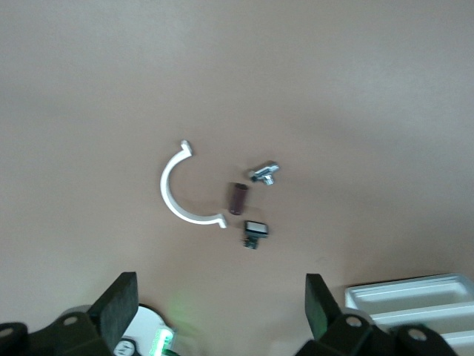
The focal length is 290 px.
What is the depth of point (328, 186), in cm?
60.5
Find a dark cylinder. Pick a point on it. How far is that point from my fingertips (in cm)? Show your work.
Where the fingertips would meet: at (221, 289), depth: about 16.4 cm
Dark cylinder: at (235, 208), depth: about 59.4 cm
Ahead = object depth - fingertip depth = 59.4 - 16.4 = 43.0 cm
Right of the fingertips: about 0.3 cm
Down from the fingertips: about -0.7 cm
Distance = sqrt(ahead^2 + right^2 + down^2) = sqrt(43.0^2 + 0.3^2 + (-0.7)^2) = 43.0 cm
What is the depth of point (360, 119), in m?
0.553
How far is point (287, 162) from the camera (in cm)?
58.3
